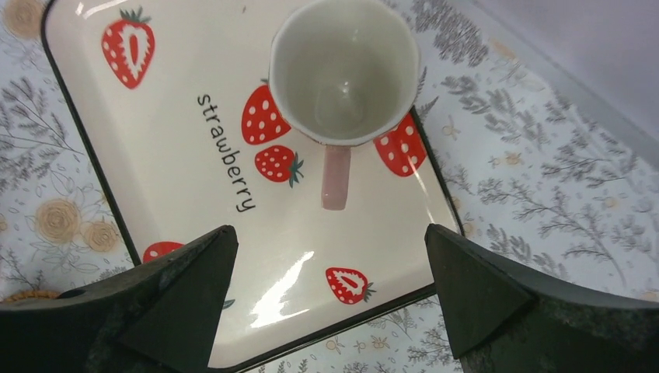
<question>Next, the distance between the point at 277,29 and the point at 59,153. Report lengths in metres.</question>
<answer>0.222</answer>
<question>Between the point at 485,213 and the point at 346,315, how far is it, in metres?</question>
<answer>0.151</answer>
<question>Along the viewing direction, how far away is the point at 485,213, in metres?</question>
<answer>0.297</answer>
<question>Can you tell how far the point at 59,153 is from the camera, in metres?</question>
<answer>0.294</answer>
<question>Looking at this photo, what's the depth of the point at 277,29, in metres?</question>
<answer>0.291</answer>
